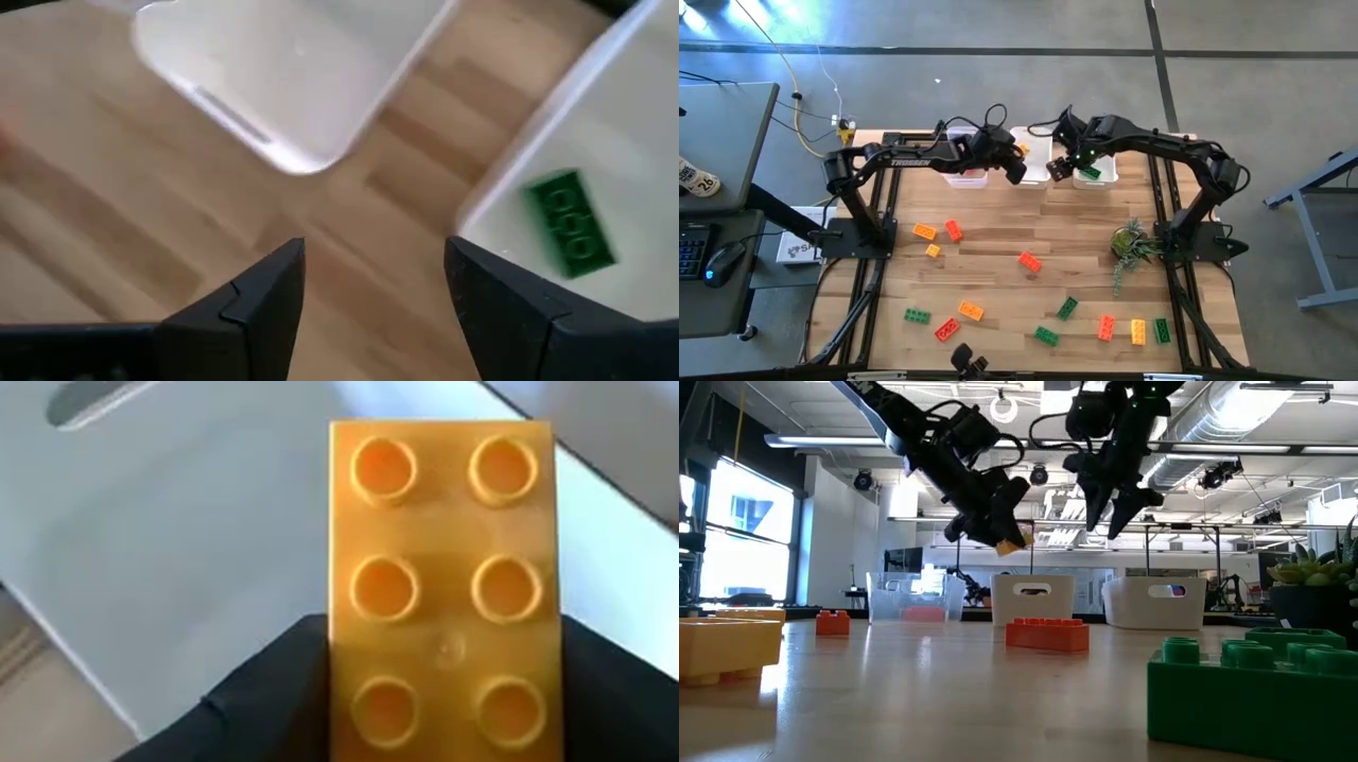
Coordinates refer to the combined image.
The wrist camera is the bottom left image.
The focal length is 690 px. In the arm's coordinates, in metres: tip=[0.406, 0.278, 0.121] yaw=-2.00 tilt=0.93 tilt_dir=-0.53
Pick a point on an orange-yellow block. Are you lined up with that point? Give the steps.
Orange-yellow block: pixel (441, 653)
Spot straight below the gripper: (441, 652)
Gap right in the picture ≈ -0.003 m
Gap up in the picture ≈ -0.006 m
Picture right, in the arm's axes = (cos(yaw), sin(yaw)) = (cos(-2.00), sin(-2.00)) = (-0.416, -0.909)
Picture up, in the arm's axes = (-sin(yaw), cos(yaw)) = (0.909, -0.416)
Move = gap right × picture right + gap up × picture up = -0.003 × (-0.416, -0.909) + (-0.006) × (0.909, -0.416) = (-0.004, 0.005) m
Goal = tip + move = (0.406, 0.278) + (-0.004, 0.005) = (0.402, 0.283) m
Distance to move = √((-0.004)² + 0.005²) = 0.006 m
Lined up (within 0.02 m)? 0.006 < 0.02, so yes
